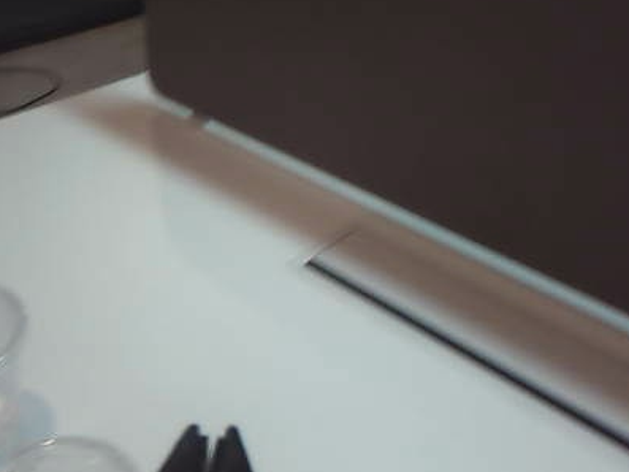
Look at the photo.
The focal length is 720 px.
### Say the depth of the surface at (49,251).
Roughly 0.745 metres from the viewpoint.

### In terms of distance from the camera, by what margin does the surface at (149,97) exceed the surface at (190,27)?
0.158 metres.

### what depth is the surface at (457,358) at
About 0.661 metres.

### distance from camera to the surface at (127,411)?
About 0.585 metres from the camera.

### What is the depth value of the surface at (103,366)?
Around 0.621 metres.

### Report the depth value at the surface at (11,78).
Maybe 2.781 metres.

